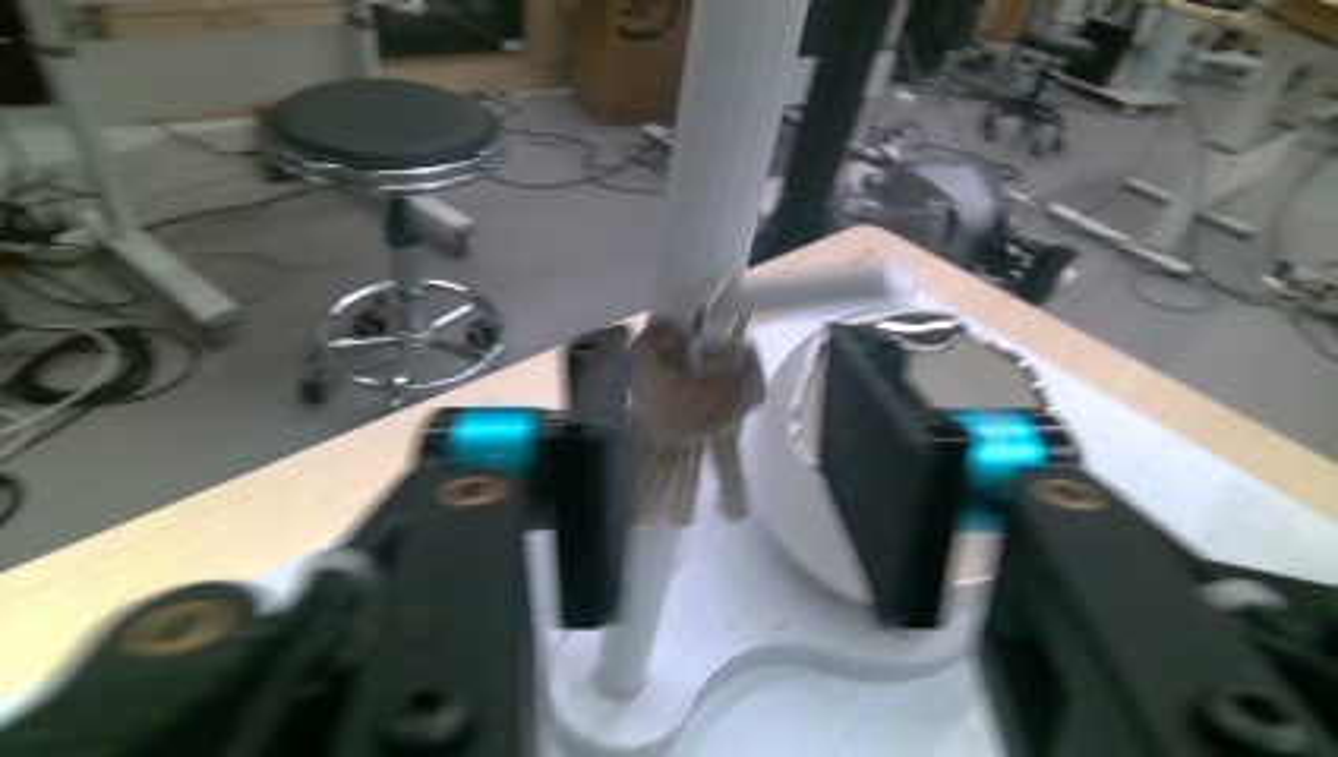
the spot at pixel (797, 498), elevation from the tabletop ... 7.3 centimeters
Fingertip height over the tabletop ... 18.7 centimeters
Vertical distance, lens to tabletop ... 25.7 centimeters
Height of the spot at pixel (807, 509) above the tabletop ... 7.2 centimeters
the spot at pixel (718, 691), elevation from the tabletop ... 0.0 centimeters
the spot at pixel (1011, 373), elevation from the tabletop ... 10.2 centimeters
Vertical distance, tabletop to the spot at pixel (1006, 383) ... 9.8 centimeters
